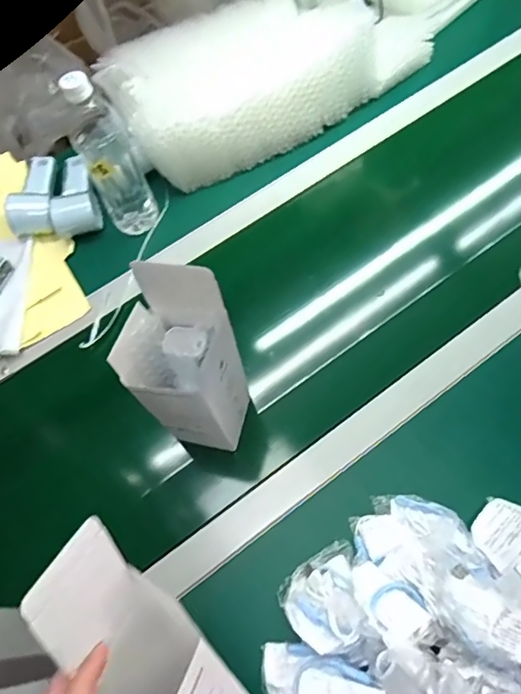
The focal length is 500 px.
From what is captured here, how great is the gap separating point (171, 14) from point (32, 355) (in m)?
1.32

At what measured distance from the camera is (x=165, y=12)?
1.53 metres

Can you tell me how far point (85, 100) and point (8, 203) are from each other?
0.22 m

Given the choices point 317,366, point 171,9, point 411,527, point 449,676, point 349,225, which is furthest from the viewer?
point 171,9

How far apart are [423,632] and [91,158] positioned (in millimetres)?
611

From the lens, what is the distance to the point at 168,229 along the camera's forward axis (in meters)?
0.77

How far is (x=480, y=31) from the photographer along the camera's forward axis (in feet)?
3.10

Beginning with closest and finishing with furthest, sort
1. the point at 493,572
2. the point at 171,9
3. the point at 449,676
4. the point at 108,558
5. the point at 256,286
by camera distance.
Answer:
1. the point at 108,558
2. the point at 449,676
3. the point at 493,572
4. the point at 256,286
5. the point at 171,9

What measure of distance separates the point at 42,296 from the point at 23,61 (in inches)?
35.91

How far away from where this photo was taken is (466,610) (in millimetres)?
420

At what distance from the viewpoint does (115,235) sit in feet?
2.41

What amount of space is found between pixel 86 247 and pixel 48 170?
15.3 cm

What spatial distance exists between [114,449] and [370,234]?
2.420ft

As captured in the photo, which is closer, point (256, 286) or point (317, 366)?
point (317, 366)

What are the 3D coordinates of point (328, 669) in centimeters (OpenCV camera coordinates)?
(5.8, 27.7, 43.3)

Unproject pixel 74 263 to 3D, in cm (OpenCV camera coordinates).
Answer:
(-26.5, -11.8, 71.7)

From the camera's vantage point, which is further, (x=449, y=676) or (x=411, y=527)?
(x=411, y=527)

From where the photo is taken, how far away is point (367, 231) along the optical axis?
1150mm

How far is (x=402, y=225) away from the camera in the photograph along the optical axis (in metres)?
1.11

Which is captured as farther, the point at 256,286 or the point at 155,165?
the point at 256,286

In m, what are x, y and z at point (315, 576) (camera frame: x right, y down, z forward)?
(0.052, 0.219, 0.479)

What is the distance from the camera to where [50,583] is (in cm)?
30.0

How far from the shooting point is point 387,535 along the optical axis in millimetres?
493
